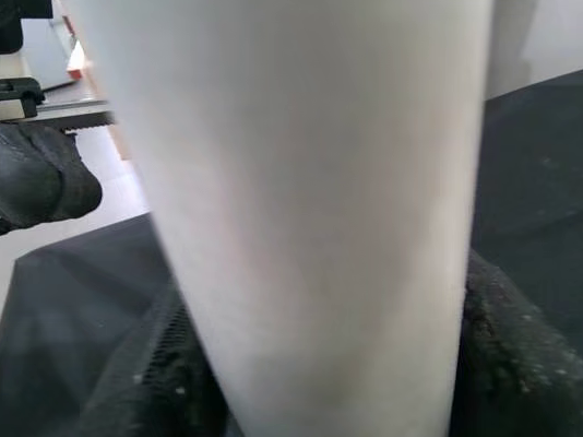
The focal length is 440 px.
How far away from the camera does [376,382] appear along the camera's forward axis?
55mm

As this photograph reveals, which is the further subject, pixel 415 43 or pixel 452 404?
pixel 452 404

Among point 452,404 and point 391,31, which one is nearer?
point 391,31

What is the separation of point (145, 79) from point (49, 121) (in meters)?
0.142

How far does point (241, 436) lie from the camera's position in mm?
68

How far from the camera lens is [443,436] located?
0.218ft

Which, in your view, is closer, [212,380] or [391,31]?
[391,31]

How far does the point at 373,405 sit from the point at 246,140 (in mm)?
36

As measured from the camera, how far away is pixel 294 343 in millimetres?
54

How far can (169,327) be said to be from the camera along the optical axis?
0.212 feet

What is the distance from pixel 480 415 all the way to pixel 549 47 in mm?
907

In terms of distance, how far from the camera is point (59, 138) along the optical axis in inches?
5.43

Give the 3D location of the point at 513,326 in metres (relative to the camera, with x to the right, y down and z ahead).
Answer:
(0.030, 0.015, 0.061)

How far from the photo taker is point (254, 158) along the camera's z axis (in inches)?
1.97

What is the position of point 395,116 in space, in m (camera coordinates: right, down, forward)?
(0.011, -0.011, 0.048)

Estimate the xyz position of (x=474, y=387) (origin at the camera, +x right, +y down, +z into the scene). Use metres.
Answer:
(0.025, 0.024, 0.062)

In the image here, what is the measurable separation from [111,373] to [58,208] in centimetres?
8.8

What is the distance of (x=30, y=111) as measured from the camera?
0.522 feet

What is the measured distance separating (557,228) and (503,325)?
0.693 ft

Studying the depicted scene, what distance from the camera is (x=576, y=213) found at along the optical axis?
0.806 ft

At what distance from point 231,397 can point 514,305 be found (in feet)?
0.140
